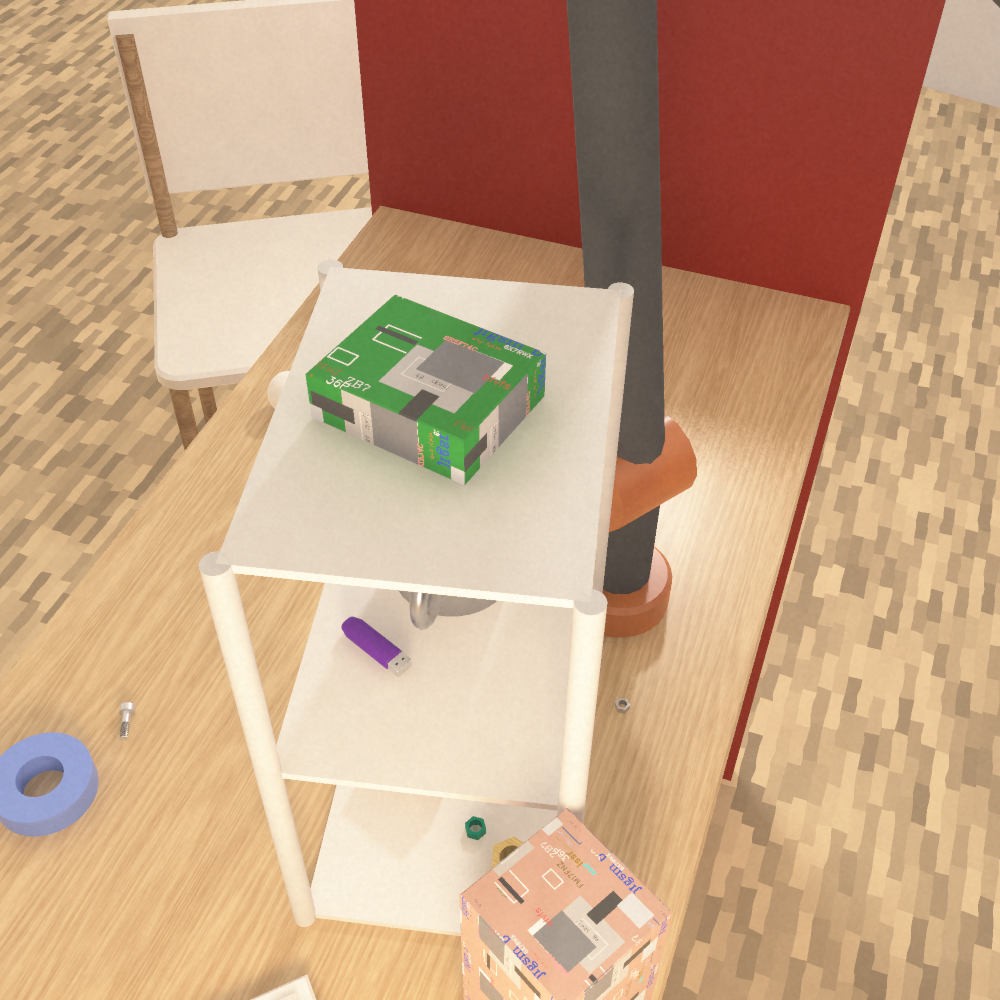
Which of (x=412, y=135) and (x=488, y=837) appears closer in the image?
(x=488, y=837)

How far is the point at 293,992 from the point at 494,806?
177 mm

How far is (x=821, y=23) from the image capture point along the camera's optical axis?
40.77 inches

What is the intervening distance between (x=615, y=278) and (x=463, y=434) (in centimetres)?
23.8

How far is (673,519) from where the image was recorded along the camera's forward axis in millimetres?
1010

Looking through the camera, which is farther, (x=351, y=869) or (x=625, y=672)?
(x=625, y=672)

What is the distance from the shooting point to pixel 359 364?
567 mm

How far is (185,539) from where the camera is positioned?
992mm

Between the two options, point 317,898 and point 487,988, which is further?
point 317,898

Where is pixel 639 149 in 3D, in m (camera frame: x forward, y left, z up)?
(0.680, -0.079, 0.199)

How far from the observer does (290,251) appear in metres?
2.069

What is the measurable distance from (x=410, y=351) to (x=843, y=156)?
2.275 ft

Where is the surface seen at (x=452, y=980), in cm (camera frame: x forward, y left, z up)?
(74.0, 2.9, -29.7)

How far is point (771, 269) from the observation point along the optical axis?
122.0cm

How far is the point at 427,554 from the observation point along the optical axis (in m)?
0.523

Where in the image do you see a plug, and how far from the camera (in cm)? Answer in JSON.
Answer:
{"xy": [376, 645], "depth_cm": 68.7}

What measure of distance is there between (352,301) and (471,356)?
0.357 feet

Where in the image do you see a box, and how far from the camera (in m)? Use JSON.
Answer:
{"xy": [427, 387], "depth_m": 0.555}

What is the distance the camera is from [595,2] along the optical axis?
630 mm
